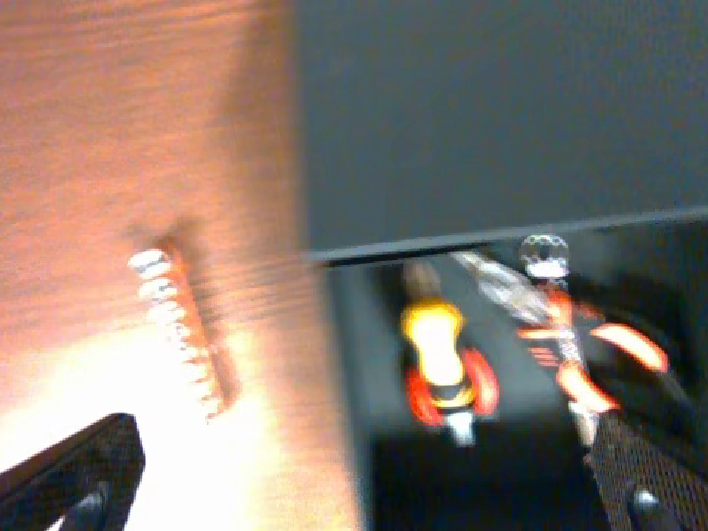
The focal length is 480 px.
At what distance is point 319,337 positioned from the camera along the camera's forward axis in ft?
0.99

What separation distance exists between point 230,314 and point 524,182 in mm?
194

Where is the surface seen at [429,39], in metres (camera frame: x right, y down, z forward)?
(0.035, -0.103, 0.217)

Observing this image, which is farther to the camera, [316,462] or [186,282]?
[316,462]

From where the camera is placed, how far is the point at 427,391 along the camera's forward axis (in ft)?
0.92

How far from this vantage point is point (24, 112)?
0.29 meters

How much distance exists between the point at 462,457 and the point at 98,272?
262 millimetres

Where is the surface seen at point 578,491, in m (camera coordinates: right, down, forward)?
(0.144, 0.145, 0.298)

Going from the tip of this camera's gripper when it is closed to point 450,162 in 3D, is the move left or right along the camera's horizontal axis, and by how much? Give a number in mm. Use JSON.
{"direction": "right", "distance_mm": 39}

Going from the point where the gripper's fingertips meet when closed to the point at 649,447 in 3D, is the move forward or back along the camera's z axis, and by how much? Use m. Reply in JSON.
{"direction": "back", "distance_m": 0.020}

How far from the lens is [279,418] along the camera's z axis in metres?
0.32

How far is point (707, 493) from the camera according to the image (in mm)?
63

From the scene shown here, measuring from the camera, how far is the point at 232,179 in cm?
28.3

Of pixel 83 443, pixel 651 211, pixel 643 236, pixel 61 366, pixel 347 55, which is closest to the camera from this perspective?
pixel 83 443

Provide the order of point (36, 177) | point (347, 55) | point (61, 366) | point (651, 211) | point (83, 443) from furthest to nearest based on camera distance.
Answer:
point (61, 366)
point (36, 177)
point (347, 55)
point (651, 211)
point (83, 443)

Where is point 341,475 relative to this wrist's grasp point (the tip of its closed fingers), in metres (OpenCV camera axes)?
(-0.011, 0.109, 0.230)

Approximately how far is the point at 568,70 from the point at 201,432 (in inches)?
12.01

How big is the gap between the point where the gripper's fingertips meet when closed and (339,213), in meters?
0.12

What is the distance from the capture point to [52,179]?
0.964 feet

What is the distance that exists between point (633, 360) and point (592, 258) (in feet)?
0.23

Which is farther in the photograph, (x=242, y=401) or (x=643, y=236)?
(x=242, y=401)

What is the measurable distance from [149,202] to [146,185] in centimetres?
1.1

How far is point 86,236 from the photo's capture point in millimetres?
300

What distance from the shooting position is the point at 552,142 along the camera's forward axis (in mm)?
200

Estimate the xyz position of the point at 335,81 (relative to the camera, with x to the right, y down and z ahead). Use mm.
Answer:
(-8, -84, 220)

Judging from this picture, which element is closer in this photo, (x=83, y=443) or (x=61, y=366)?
(x=83, y=443)

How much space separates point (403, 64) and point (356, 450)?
0.19 meters
